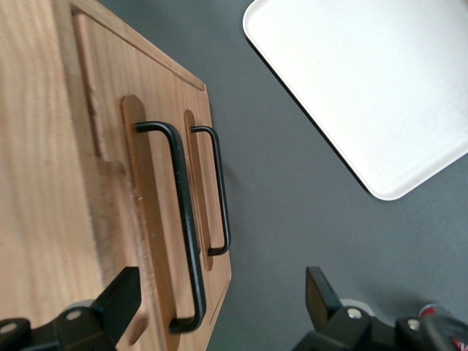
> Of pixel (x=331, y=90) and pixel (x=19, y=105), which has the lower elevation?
pixel (x=331, y=90)
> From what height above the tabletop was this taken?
18.8 in
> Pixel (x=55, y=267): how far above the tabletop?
13.3 in
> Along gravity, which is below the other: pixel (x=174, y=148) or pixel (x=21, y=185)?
pixel (x=174, y=148)
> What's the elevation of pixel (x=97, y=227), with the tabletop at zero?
13.2 in
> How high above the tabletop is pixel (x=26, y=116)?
13.2 in
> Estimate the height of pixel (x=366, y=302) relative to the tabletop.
0.0 in
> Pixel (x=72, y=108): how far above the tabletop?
13.2 in
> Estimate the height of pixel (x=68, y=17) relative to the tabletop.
12.8 in
